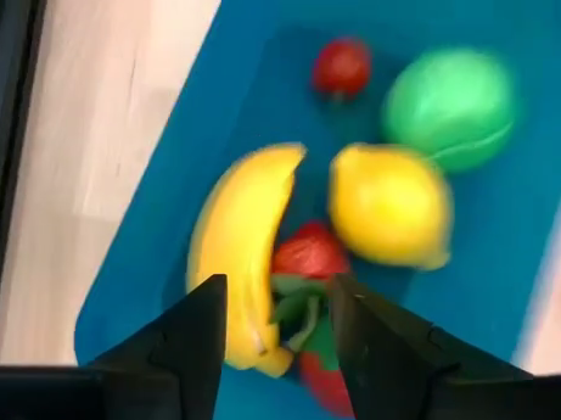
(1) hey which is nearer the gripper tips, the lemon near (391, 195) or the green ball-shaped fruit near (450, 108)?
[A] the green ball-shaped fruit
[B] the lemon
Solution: B
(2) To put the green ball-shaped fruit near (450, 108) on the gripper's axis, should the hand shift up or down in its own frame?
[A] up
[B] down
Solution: A
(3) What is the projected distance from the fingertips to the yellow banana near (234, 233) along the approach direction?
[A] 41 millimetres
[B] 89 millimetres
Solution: A
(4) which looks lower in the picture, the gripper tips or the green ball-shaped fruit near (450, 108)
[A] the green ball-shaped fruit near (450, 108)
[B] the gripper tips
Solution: B
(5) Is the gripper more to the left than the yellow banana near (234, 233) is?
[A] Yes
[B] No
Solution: B
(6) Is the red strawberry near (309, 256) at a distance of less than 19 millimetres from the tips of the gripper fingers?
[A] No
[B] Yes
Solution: A
